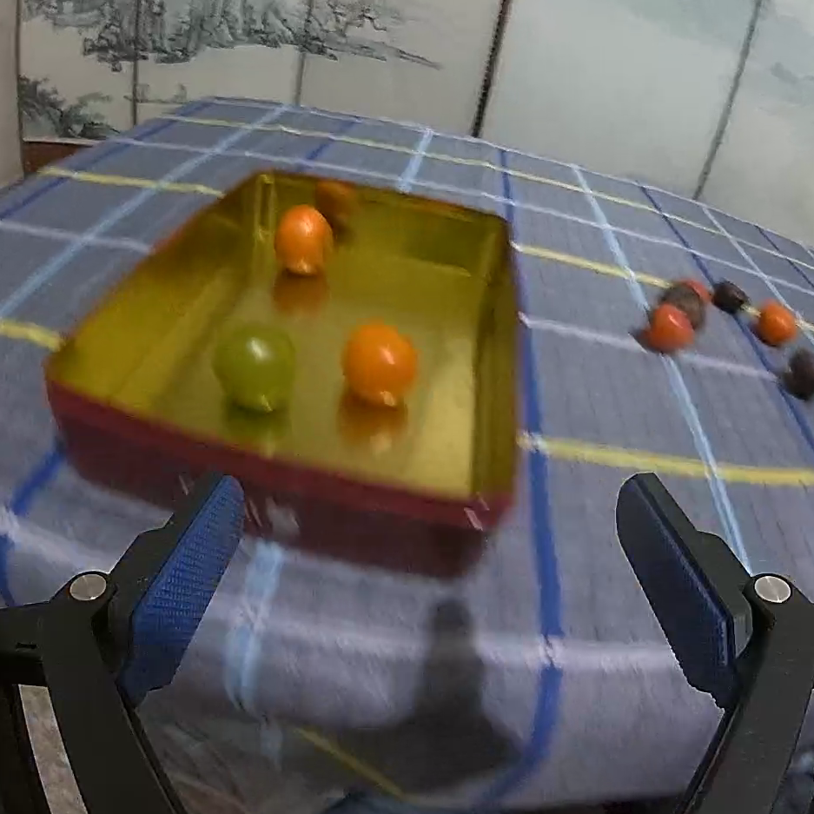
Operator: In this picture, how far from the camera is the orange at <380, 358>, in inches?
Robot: Maybe 9.5 inches.
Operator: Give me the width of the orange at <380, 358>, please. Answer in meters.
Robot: I'd estimate 0.035 meters.
